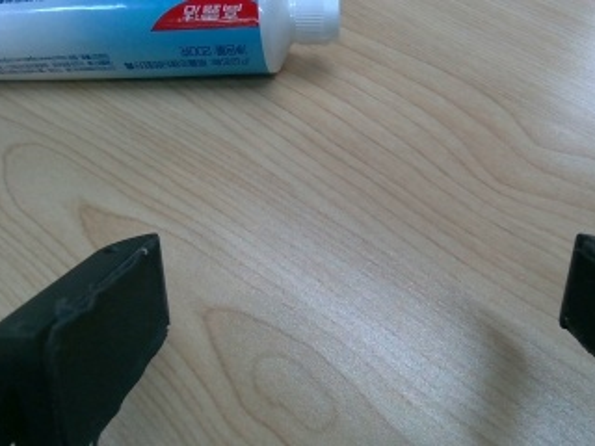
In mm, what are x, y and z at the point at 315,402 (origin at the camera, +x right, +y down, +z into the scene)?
(5, 46, 104)

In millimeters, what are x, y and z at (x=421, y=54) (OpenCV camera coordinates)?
(53, -73, 170)

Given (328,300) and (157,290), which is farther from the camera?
(328,300)

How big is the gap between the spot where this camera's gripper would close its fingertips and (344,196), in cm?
2.8

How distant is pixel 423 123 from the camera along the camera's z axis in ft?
0.49

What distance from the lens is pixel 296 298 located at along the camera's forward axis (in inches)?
4.65

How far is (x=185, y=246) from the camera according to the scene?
0.422 ft

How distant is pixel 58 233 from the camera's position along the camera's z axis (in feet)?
0.44

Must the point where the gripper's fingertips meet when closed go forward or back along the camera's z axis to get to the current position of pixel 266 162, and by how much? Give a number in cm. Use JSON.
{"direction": "forward", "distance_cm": 3.3}

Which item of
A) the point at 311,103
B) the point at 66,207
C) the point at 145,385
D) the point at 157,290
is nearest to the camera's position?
the point at 157,290

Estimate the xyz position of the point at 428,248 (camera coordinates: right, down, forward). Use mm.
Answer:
(41, 8, 124)

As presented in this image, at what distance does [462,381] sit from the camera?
10.4 centimetres

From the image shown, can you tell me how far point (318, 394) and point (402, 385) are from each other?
0.073 feet

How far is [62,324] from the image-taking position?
0.06 m

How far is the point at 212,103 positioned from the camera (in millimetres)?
160

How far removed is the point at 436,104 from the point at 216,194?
91 millimetres

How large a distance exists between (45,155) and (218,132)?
2.41 inches

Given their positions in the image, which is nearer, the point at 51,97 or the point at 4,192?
the point at 4,192

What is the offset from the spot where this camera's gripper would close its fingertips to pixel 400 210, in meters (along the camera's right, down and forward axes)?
(0.017, -0.010, 0.020)

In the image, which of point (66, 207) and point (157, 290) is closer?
point (157, 290)

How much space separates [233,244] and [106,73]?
0.286 feet

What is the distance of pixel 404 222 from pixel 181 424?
8.6 cm

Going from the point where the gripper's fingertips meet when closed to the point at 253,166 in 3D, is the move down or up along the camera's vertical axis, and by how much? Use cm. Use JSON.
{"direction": "up", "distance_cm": 2.6}

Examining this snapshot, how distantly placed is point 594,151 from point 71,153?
7.47 inches

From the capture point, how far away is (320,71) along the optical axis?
6.57 inches

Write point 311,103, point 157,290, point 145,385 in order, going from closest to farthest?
point 157,290 < point 145,385 < point 311,103

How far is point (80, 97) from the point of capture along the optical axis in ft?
0.54
